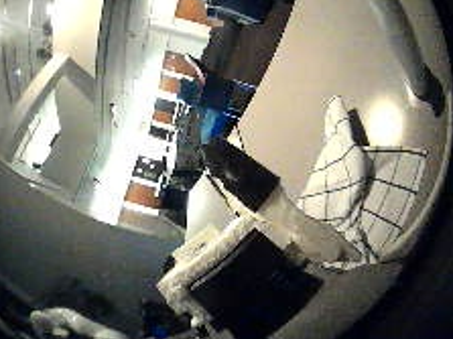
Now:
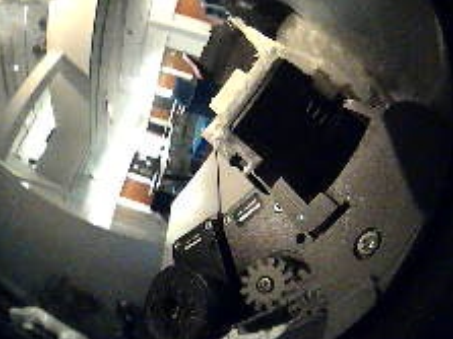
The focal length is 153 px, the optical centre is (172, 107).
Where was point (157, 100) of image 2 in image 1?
[159, 103]
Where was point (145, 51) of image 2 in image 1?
[146, 55]
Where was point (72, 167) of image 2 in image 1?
[77, 169]
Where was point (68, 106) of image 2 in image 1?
[73, 109]
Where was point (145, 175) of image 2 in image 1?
[149, 178]
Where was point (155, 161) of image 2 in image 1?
[159, 163]
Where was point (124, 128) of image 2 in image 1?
[128, 131]
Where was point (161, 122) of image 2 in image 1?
[164, 126]
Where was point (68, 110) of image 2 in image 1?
[73, 113]
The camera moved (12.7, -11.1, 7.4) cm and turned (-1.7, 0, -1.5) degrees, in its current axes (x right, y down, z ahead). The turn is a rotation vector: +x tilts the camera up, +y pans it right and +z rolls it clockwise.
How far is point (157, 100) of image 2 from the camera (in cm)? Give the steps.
Same point in image 1: (159, 103)
Lens distortion: small
Corrected for the turn = (159, 103) rotated by (1.7, 0, 1.5) degrees = (159, 98)
Parallax in x = 159 - 157 = 2 px, too small to triangulate
Estimated depth ≈ 652.1 cm
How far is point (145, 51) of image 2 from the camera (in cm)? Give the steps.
Same point in image 1: (146, 55)
Lens distortion: small
Corrected for the turn = (146, 55) rotated by (1.7, 0, 1.5) degrees = (147, 49)
Parallax in x = 147 - 145 = 2 px, too small to triangulate
Estimated depth ≈ 585.3 cm
